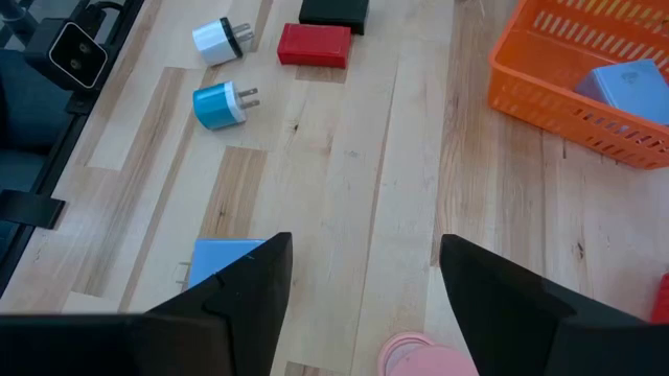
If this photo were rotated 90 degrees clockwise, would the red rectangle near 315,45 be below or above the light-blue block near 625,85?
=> above
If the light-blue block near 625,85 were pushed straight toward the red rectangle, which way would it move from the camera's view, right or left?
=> left
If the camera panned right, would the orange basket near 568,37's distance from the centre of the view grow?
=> no
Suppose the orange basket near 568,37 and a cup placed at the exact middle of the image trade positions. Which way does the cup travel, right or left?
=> right
